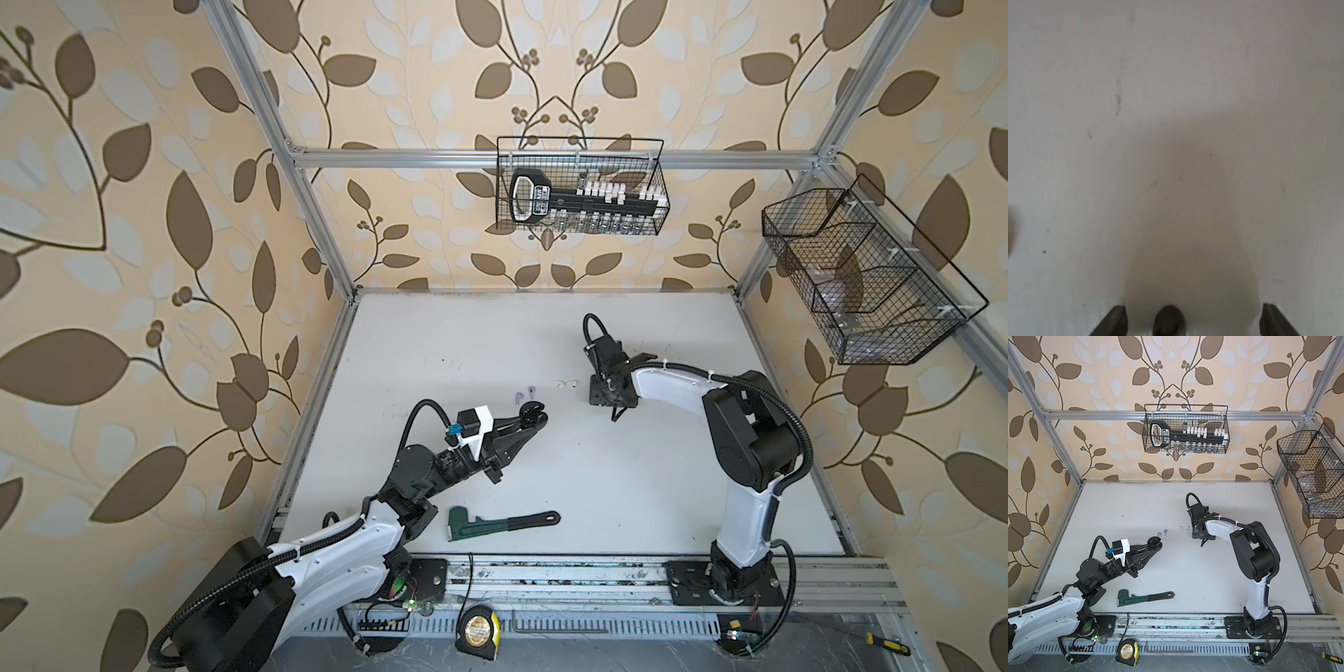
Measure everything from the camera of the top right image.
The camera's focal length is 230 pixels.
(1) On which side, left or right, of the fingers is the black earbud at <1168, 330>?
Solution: left
